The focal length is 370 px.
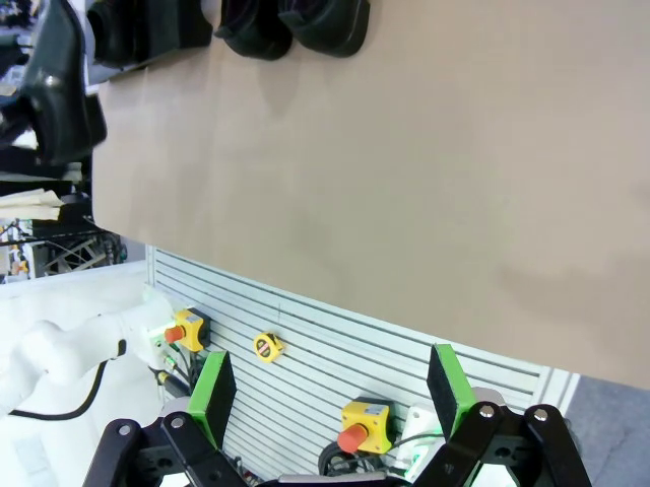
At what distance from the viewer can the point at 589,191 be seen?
0.904ft

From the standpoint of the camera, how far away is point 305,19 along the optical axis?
0.319 m

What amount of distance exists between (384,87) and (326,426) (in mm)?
617

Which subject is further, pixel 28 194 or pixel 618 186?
pixel 28 194

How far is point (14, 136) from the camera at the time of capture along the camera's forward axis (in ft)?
1.137

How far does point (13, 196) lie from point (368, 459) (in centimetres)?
174.1

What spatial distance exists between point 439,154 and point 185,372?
2.717 feet

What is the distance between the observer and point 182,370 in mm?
877

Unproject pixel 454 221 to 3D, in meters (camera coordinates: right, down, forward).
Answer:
(0.132, -0.029, 0.359)

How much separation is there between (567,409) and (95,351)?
3.042 ft

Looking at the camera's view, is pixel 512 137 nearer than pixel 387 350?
Yes

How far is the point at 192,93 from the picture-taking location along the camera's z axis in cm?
57.0

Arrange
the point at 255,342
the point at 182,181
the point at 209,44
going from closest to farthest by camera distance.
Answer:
the point at 209,44
the point at 182,181
the point at 255,342

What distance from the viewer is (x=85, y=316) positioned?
5.503ft

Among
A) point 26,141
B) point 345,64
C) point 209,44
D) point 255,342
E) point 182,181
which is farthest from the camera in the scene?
point 26,141

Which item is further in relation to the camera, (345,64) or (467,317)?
(345,64)

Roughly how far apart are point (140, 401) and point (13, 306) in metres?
0.977

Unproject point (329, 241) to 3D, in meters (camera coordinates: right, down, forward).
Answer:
(0.006, -0.010, 0.450)

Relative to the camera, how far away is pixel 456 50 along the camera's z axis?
1.067 feet

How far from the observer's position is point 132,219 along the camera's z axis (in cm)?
74.2

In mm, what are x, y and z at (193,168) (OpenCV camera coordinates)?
(-221, -137, 589)

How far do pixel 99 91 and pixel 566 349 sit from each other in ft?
3.687

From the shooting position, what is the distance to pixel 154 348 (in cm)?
86.1
